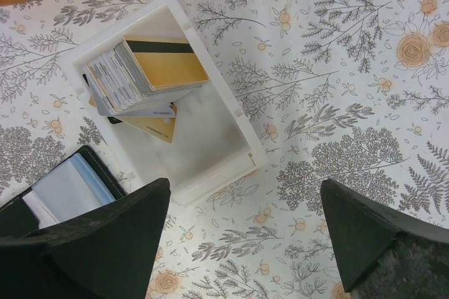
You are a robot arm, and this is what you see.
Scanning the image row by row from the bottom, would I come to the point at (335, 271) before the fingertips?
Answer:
Yes.
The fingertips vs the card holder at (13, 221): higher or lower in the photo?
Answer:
The fingertips are higher in the photo.
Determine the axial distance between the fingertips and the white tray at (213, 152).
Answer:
Estimated 12.2 cm.
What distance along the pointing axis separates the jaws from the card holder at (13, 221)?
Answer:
About 5.6 cm, forward only.
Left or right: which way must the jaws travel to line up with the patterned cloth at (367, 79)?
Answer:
I'm going with right.
